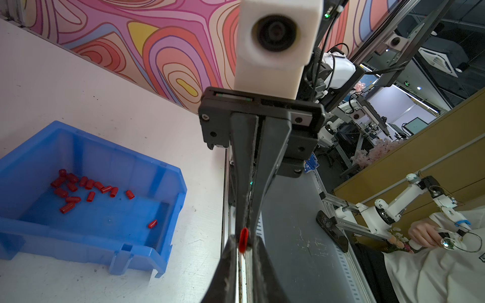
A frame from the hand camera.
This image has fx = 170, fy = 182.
Are my fingertips within 40 cm of the blue plastic bin at pixel (74, 235)? Return a boolean. true
